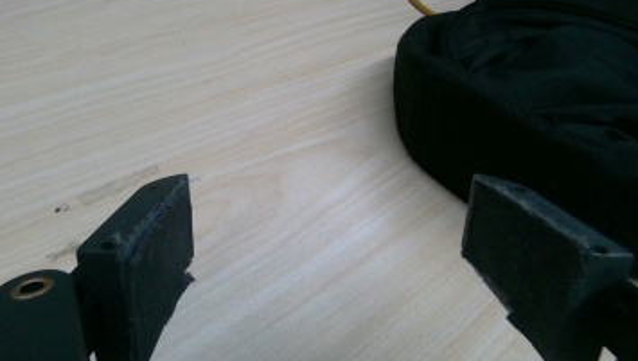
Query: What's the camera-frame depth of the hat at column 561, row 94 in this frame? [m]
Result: 0.226 m
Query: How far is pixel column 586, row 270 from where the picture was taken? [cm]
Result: 6.8 cm
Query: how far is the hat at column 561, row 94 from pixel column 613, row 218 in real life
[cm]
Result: 8.9 cm
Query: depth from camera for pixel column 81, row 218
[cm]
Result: 17.4 cm
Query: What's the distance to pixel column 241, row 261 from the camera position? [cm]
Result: 17.1 cm
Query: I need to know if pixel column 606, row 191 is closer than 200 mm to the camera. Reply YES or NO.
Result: YES
